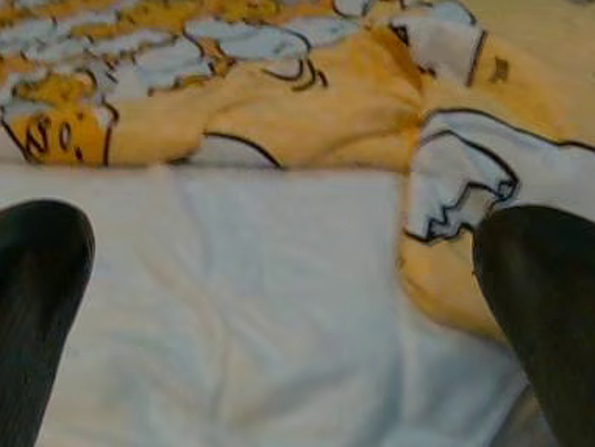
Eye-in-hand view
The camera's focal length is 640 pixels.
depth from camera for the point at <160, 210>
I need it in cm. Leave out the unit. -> 54
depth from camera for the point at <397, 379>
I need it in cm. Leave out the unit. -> 42
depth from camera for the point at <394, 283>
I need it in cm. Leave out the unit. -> 47
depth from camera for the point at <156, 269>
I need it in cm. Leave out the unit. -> 48
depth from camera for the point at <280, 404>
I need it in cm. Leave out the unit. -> 39
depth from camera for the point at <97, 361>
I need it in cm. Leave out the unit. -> 40
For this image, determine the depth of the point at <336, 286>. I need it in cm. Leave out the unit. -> 46
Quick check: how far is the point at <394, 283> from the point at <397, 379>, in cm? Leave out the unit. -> 7
